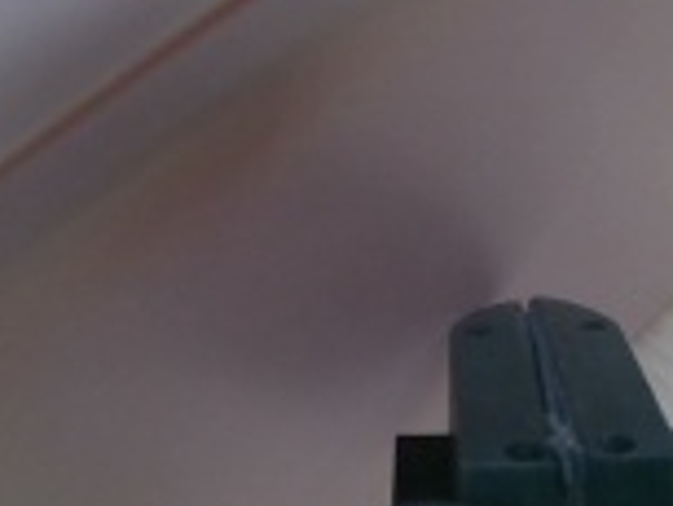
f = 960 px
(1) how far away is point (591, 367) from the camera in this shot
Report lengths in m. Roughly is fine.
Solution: 0.09
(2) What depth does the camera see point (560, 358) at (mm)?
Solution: 93
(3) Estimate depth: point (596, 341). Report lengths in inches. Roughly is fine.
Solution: 4
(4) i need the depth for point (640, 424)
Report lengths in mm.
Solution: 82
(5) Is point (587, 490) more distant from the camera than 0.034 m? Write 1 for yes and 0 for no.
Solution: 1
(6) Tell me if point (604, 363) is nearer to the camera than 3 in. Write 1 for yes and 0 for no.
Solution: 0
